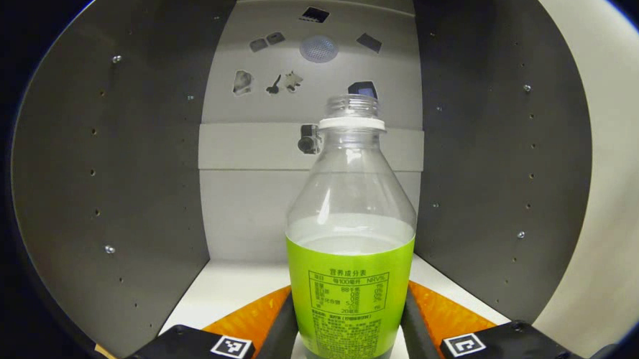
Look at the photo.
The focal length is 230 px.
**Question:** For the surface at (264, 112) and the surface at (366, 274), which is farther from the camera? Answer in a sentence.
**Answer:** Between the surface at (264, 112) and the surface at (366, 274), the object deeper in the scene is the surface at (264, 112).

**Question:** Which of these two is further from the camera: the surface at (391, 57), the surface at (437, 338)? Answer in a sentence.
**Answer:** Comparing the surface at (437, 338) and the surface at (391, 57), the more distant object is the surface at (391, 57).

**Question:** Estimate depth: the surface at (335, 16). (Unit: metres) Answer in a sentence.
**Answer:** The estimated depth of the surface at (335, 16) from the camera is 0.339 meters.

**Question:** depth from camera for the surface at (243, 140)
(Unit: metres) Answer in a sentence.
**Answer:** The image puts the surface at (243, 140) at a depth of 0.331 meters.

**Question:** Camera-to-surface at (277, 311) range? (Unit: metres) Answer in a sentence.
**Answer:** Judging by eye, the surface at (277, 311) is 0.105 meters from the camera.

**Question:** What's the as-the-crow-flies distance from the surface at (391, 57) to the surface at (437, 338)? (Unit: metres) Answer in a sentence.
**Answer:** The 3D distance between the surface at (391, 57) and the surface at (437, 338) comes to 0.453 meters.

